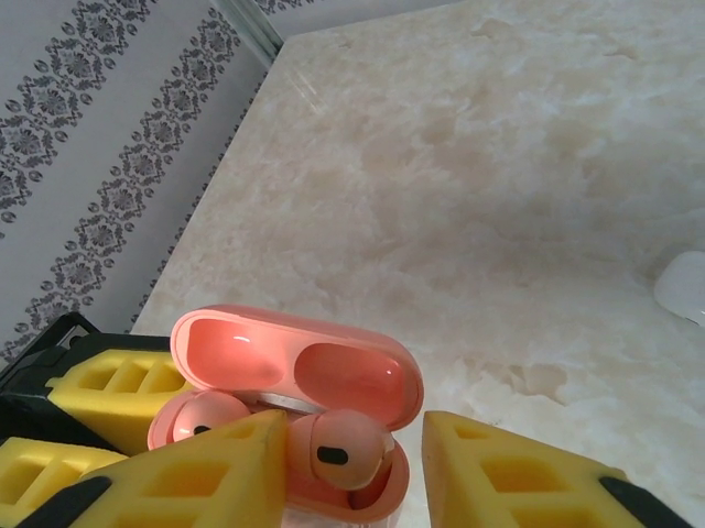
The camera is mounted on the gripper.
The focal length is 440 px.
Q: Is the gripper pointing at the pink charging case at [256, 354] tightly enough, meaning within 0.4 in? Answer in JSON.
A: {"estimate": false}
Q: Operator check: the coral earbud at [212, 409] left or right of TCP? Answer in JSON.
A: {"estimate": "left"}
